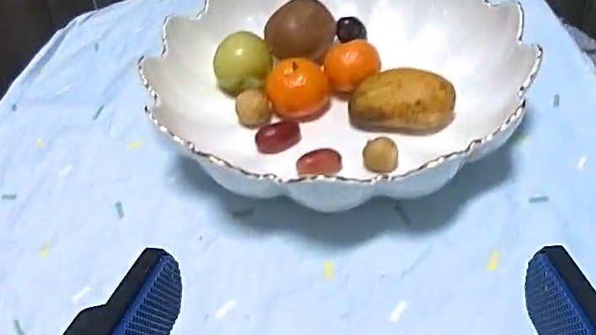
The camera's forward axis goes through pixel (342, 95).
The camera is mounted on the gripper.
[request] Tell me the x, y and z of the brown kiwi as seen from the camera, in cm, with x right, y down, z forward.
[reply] -4.3, -6.7, 41.5
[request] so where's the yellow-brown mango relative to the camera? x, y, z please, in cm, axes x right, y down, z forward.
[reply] 3.4, -0.7, 35.4
